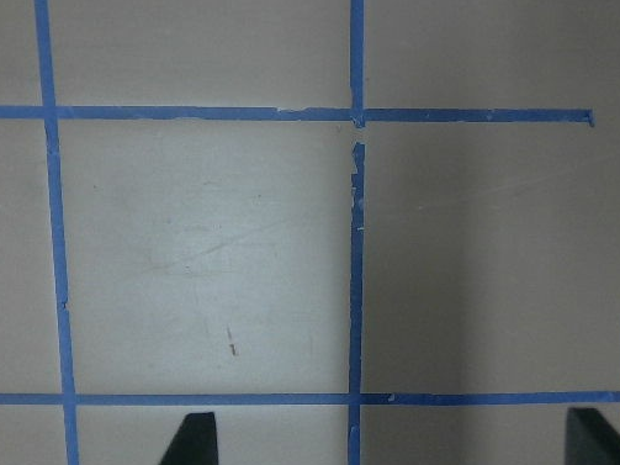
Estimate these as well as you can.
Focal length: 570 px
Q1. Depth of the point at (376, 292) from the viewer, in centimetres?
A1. 47.0 centimetres.

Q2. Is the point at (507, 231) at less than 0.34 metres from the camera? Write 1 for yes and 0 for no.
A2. 0

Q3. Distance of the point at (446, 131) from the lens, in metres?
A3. 0.443 metres.

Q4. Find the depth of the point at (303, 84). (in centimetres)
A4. 44.0 centimetres.

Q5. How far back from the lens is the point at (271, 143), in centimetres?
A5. 45.0 centimetres.

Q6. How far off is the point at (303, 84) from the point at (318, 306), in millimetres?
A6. 179 millimetres.

